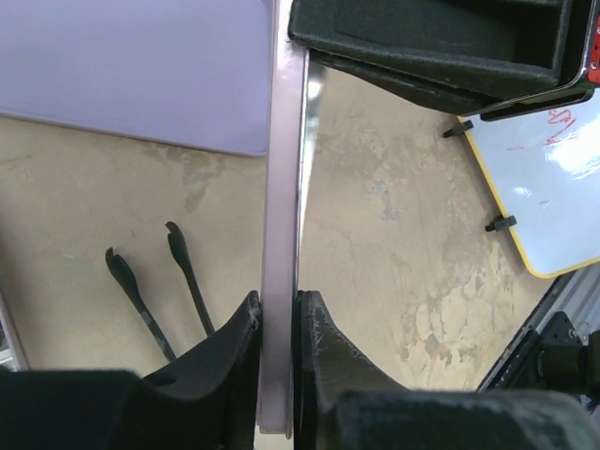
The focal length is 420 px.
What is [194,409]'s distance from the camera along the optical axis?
0.043m

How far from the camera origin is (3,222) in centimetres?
33.0

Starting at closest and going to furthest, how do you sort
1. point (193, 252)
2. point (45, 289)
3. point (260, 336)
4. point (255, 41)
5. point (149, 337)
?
point (260, 336) → point (45, 289) → point (149, 337) → point (193, 252) → point (255, 41)

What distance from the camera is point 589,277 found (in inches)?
27.52

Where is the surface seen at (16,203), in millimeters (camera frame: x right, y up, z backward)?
(-225, 17, -338)

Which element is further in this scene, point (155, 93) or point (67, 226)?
point (155, 93)

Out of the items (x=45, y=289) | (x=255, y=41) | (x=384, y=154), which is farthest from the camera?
(x=384, y=154)

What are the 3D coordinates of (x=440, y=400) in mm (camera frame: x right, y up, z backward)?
(11, -14, -33)

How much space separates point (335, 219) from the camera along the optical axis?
19.02 inches

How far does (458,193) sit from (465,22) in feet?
1.650

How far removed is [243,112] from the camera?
1.494 feet

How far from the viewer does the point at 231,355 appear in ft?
0.295

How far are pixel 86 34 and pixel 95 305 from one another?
0.251m

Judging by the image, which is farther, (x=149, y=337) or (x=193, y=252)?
(x=193, y=252)

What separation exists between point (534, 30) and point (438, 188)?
47.1 cm

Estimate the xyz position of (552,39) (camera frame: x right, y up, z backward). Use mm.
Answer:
(74, 55, -121)

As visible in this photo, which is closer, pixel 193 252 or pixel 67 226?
pixel 67 226

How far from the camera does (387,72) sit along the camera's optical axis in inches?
5.46

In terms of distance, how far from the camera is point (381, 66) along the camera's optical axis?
13.0 cm

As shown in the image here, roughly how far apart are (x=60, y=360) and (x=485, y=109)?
339mm

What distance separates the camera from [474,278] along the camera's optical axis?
0.571m

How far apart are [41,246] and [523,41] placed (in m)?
0.354

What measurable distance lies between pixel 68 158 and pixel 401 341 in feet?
1.278
